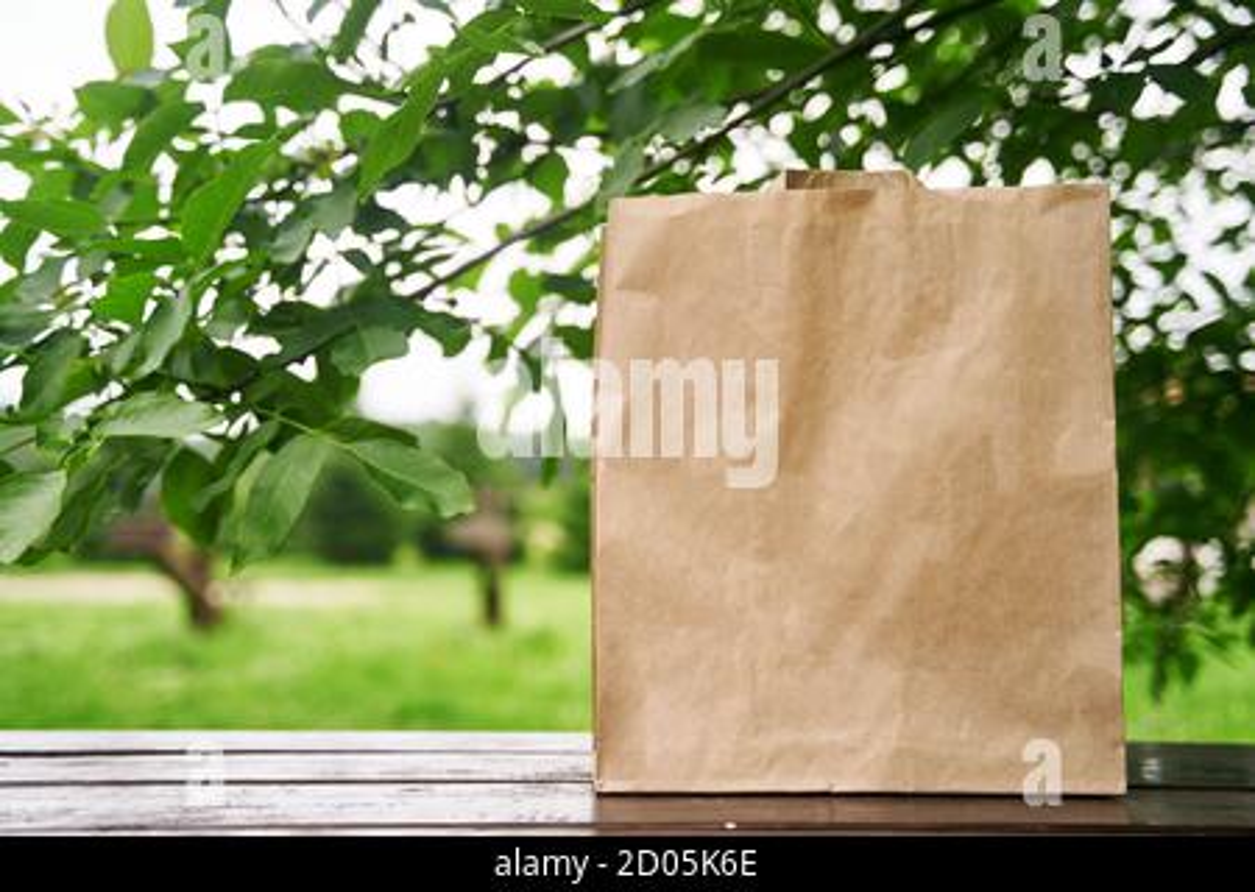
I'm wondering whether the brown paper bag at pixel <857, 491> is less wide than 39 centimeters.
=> Yes
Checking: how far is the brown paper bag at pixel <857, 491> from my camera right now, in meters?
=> 1.111 meters
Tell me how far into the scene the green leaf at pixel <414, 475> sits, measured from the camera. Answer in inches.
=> 44.8 inches
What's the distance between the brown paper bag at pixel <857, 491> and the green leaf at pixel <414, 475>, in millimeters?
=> 240 millimeters
